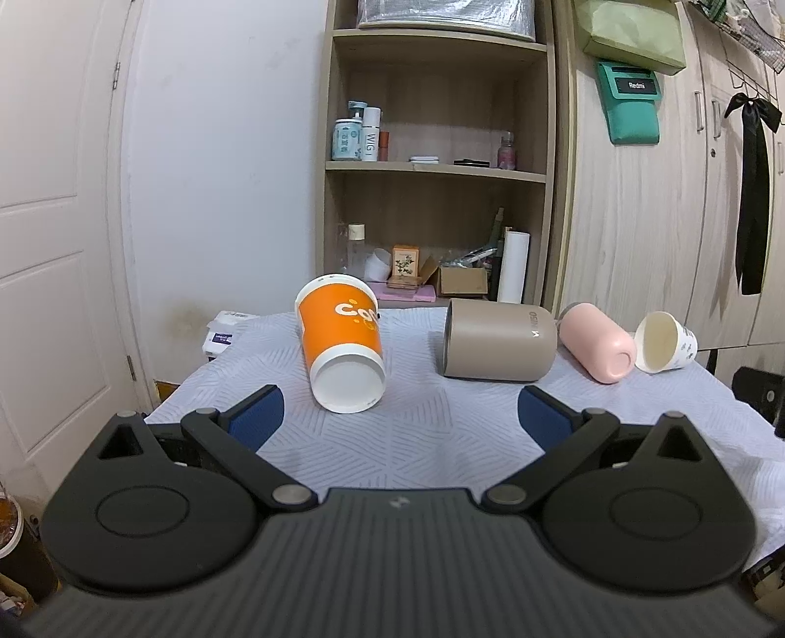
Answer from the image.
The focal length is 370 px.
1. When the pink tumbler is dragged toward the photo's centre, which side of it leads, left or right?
left
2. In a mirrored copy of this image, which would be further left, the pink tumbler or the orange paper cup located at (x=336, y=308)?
the pink tumbler
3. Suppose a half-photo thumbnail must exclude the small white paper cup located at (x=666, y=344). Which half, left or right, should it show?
left
